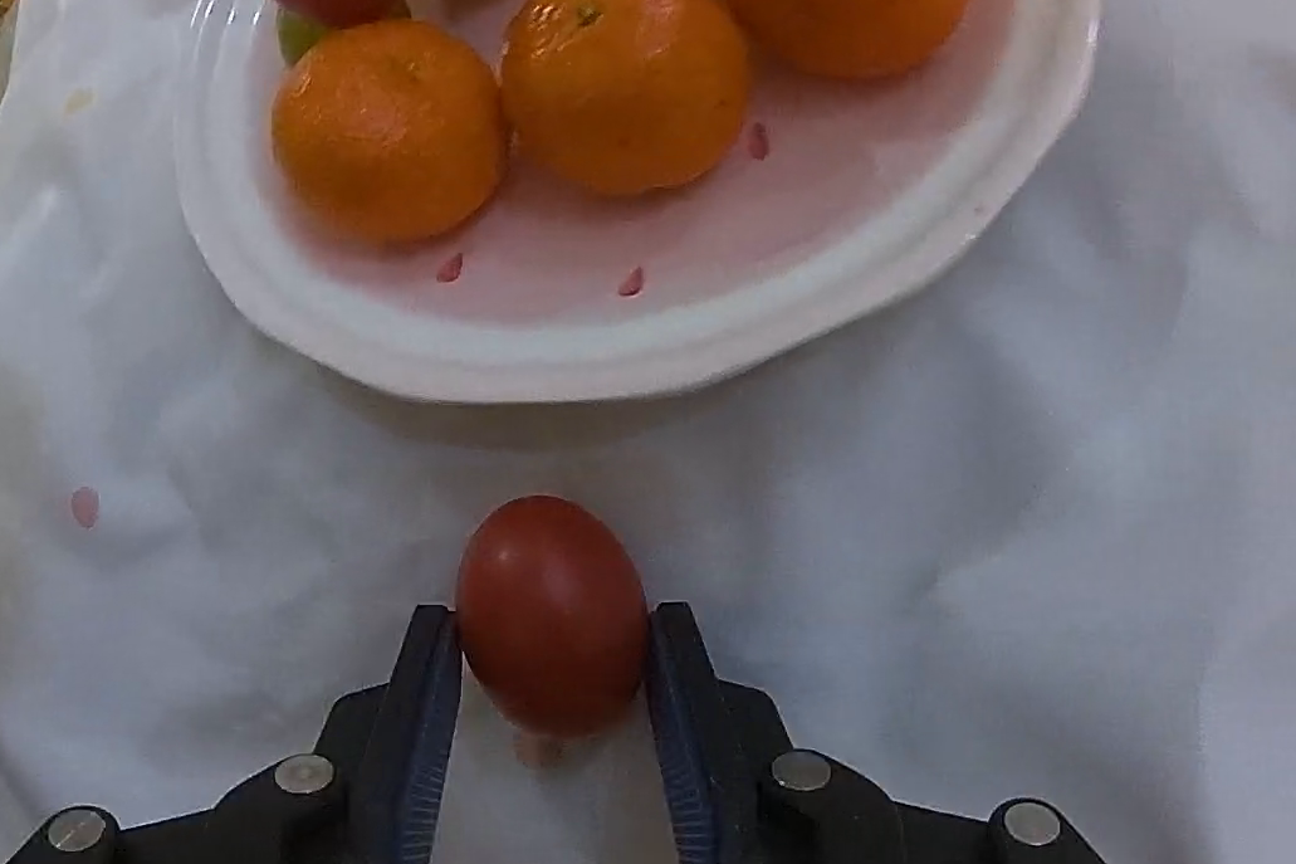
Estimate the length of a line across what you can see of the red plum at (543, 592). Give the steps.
Actual span ≈ 3.9 cm
Endpoints: (513, 500), (591, 735)
Span in the image = √((591 − 513)² + (735 − 500)²) = 248 px
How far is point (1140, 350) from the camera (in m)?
0.095
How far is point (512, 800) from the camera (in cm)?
12.9
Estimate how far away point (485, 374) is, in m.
0.116
